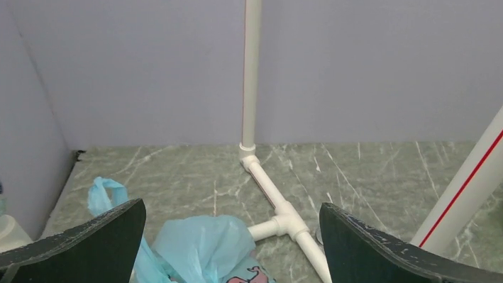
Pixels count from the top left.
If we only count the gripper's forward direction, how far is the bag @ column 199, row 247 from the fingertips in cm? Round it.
6 cm or so.
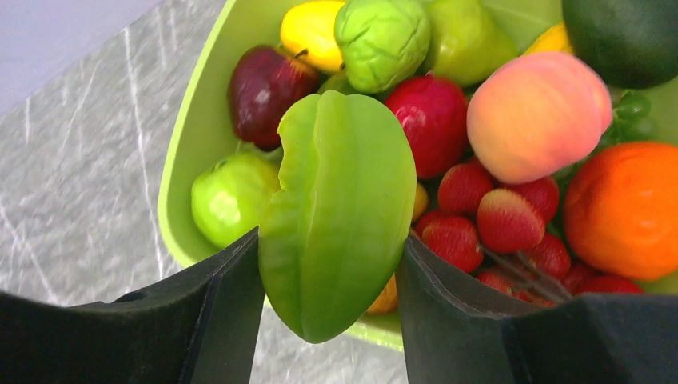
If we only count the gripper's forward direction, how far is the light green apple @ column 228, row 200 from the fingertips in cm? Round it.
7 cm or so.
